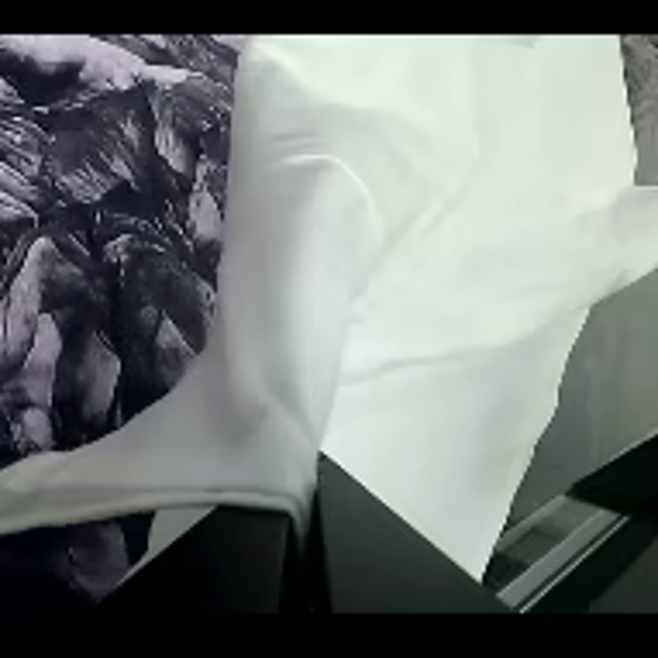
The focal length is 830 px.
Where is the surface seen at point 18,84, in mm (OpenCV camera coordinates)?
(-106, -84, 279)

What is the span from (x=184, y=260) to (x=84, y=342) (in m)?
0.06

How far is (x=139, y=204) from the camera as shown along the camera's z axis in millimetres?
326

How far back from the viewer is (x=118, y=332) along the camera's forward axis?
327 mm

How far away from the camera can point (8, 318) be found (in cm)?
29.0

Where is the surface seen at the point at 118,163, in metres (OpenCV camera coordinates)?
(-0.081, -0.064, 0.315)

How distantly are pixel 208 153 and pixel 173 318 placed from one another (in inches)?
2.83

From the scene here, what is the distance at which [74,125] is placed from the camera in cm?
29.8

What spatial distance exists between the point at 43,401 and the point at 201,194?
109mm

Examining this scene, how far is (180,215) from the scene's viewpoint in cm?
34.3

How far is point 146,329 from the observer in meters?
0.34

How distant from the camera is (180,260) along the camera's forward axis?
1.138ft

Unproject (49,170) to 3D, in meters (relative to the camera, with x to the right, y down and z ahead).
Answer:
(-0.100, -0.057, 0.293)

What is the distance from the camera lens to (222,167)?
14.06 inches

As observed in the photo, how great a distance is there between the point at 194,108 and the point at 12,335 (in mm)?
120

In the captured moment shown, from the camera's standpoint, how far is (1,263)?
0.933ft

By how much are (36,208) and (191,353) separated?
9.7 centimetres

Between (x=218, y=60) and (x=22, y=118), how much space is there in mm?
98
